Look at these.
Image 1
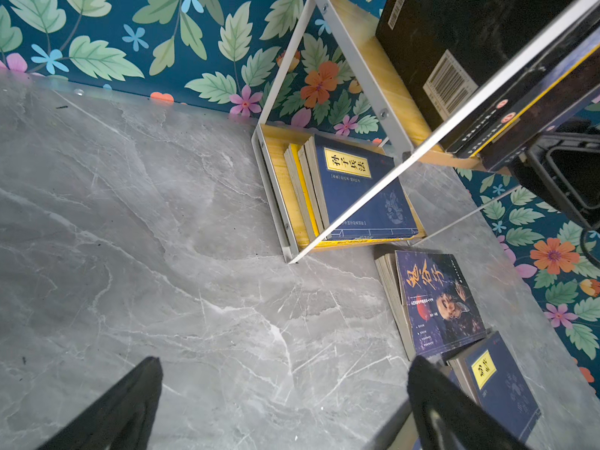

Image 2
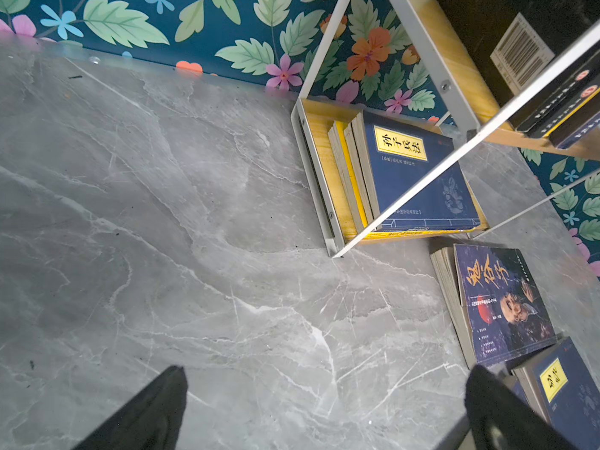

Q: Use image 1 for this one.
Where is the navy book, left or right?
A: Right.
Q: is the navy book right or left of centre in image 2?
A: Right.
